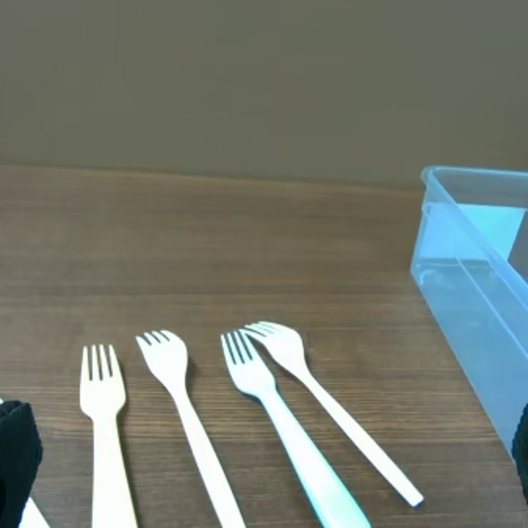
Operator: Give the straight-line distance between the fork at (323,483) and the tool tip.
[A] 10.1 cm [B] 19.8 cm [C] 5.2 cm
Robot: B
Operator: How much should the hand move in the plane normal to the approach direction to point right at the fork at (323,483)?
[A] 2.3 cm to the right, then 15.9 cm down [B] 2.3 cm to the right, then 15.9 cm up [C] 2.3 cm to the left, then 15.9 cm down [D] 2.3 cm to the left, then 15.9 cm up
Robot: A
